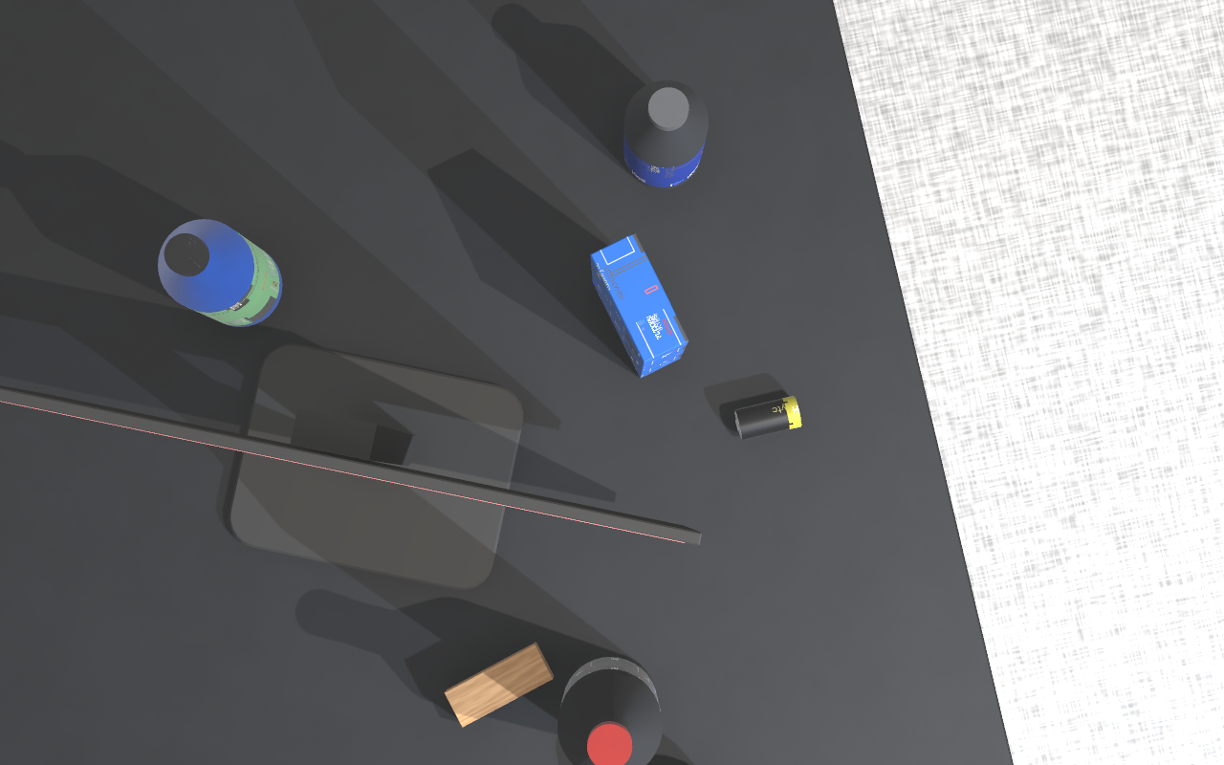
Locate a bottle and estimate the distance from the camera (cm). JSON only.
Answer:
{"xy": [610, 713], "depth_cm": 135.2}

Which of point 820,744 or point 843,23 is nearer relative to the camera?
point 820,744

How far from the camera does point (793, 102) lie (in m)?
1.625

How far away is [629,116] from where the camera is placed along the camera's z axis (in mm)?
1488

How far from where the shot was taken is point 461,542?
1.594 metres

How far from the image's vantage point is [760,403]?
161.0 centimetres

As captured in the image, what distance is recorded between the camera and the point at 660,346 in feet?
4.668

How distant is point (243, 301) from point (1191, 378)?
1.211 m

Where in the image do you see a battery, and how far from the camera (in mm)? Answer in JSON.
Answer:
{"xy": [768, 418], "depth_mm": 1583}

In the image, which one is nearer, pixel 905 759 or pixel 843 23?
pixel 905 759

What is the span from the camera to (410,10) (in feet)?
5.346

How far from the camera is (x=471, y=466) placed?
1.597 m

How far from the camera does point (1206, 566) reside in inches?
88.08

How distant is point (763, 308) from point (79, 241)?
0.568m

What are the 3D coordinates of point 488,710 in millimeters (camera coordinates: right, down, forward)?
(-99, 262, 1567)

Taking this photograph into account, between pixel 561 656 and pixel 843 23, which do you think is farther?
pixel 843 23

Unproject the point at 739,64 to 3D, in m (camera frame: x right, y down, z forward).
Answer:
(0.106, -0.264, 1.627)

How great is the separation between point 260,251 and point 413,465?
8.36 inches

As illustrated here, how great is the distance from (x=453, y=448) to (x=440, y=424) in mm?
22
